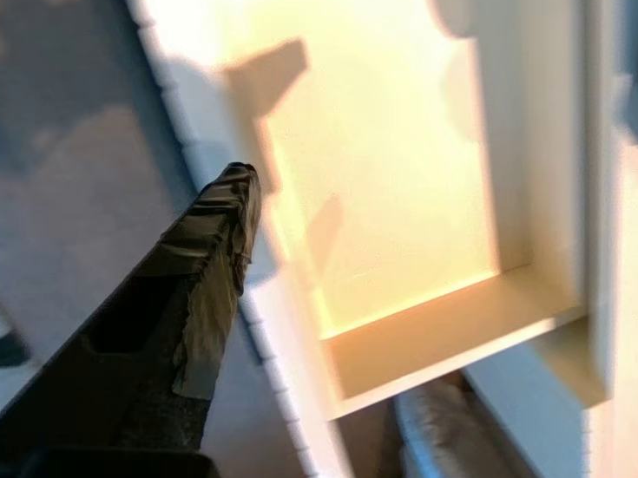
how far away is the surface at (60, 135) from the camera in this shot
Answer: 0.598 m
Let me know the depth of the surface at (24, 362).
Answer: 0.687 m
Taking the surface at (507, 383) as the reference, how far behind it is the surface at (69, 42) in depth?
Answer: 0.167 m
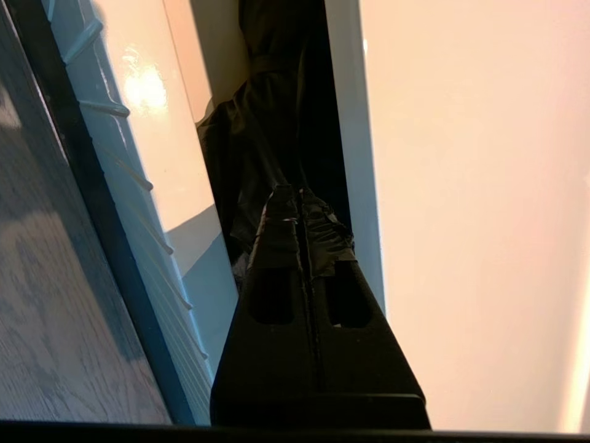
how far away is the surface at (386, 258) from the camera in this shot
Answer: 0.175 m
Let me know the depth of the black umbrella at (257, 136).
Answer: 0.206 m
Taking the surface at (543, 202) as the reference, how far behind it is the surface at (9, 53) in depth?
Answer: 0.157 m
